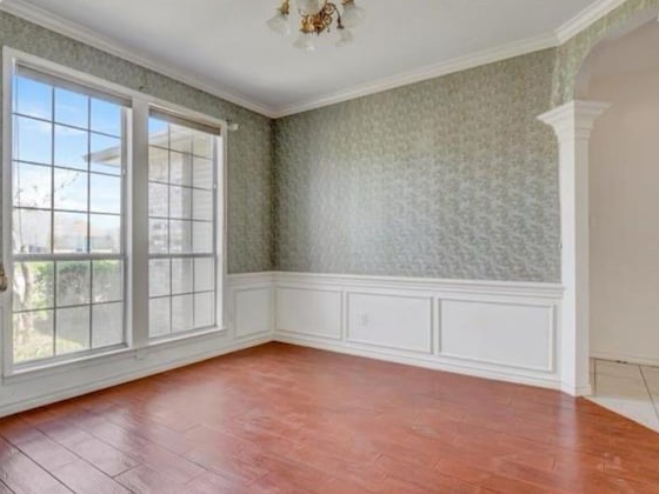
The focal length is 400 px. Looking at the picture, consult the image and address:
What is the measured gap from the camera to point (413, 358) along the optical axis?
3886 millimetres

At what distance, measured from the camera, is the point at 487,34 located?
3121 millimetres

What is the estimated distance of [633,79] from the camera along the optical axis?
3795 millimetres

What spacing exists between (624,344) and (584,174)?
200 cm

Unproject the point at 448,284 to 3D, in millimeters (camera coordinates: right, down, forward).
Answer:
(1110, 344, 3674)

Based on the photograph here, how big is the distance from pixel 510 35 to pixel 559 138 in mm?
906

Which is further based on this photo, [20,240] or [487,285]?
[487,285]

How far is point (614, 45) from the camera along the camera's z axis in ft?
10.5

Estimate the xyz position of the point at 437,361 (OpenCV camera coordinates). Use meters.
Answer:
(1.02, 1.09, 3.75)

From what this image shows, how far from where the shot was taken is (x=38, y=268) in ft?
9.74

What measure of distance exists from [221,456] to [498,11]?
3405mm

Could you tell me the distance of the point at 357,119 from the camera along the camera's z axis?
4273 mm

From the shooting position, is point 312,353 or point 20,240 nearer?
point 20,240

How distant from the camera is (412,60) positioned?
11.7 feet

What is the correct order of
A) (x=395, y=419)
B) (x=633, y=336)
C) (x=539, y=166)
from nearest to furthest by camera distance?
1. (x=395, y=419)
2. (x=539, y=166)
3. (x=633, y=336)

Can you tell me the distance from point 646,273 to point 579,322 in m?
1.39

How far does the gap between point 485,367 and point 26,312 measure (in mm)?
3668

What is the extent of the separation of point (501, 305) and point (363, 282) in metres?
1.39

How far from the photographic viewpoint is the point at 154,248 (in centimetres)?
372

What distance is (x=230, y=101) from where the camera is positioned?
435cm

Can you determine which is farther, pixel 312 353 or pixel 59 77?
pixel 312 353

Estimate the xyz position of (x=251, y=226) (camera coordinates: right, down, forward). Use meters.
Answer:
(-0.91, -0.24, 4.63)

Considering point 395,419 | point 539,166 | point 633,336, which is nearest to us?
point 395,419
